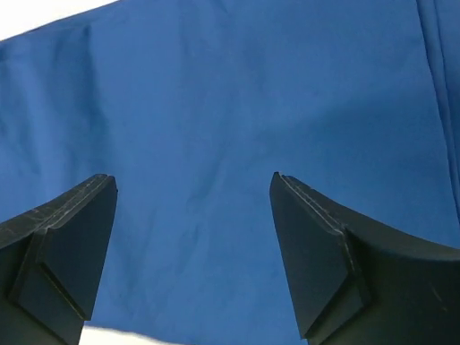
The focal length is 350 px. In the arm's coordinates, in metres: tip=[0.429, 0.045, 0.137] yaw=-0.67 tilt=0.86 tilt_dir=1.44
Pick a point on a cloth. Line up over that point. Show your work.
Cloth: pixel (311, 56)
Spot straight below the gripper: (274, 136)
Error right in the picture: about 0.024 m
Error up in the picture: about 0.056 m
Picture right, in the arm's axes = (cos(yaw), sin(yaw)) = (cos(-0.67), sin(-0.67)) = (0.784, -0.621)
Picture up, in the arm's axes = (-sin(yaw), cos(yaw)) = (0.621, 0.784)
Move = error right * picture right + error up * picture up = 0.024 * (0.784, -0.621) + 0.056 * (0.621, 0.784) = (0.054, 0.029) m
Target = tip + move = (0.429, 0.045) + (0.054, 0.029) = (0.483, 0.074) m
Distance to move = sqrt(0.054^2 + 0.029^2) = 0.061 m
Lined up before the move (within 0.02 m)? 0.061 >= 0.02, so no
